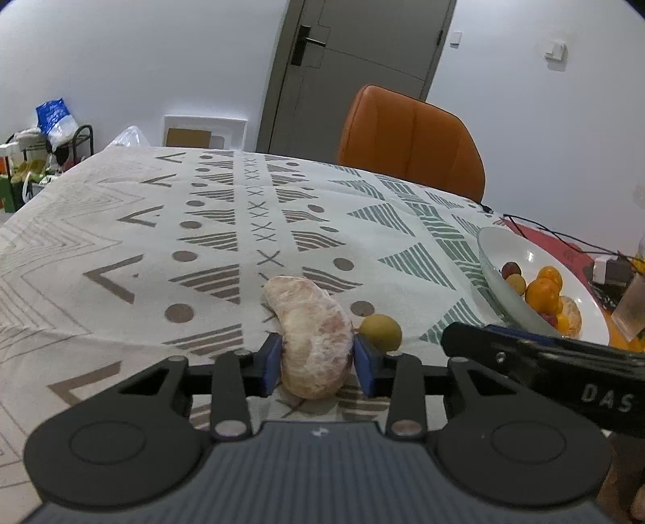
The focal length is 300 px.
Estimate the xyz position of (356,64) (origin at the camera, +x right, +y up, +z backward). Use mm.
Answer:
(194, 1080, -1304)

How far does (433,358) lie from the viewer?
0.619 ft

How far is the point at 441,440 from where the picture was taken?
53mm

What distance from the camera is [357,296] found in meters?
0.221

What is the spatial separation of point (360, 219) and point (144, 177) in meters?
0.255

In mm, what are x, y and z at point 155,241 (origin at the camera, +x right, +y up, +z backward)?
(-126, 21, -206)

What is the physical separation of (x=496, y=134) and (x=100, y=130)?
6.501ft

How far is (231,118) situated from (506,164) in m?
1.321

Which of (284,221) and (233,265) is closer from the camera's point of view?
(233,265)

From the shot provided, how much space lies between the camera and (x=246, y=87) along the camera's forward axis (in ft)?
4.248

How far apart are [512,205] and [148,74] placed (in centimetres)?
179.1

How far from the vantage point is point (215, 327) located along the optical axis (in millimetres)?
169

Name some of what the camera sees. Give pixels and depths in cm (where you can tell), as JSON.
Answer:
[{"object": "peeled pomelo segment", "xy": [311, 335], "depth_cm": 13.8}, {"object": "orange chair", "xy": [411, 141], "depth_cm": 72.3}, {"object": "clear container", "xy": [633, 306]}, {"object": "small yellow-green fruit", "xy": [381, 332], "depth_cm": 17.3}]

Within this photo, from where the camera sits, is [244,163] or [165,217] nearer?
[165,217]

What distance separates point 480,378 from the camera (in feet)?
0.269

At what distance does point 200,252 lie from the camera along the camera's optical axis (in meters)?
0.207

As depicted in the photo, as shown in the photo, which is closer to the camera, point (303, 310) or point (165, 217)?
point (303, 310)

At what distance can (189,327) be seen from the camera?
163 mm
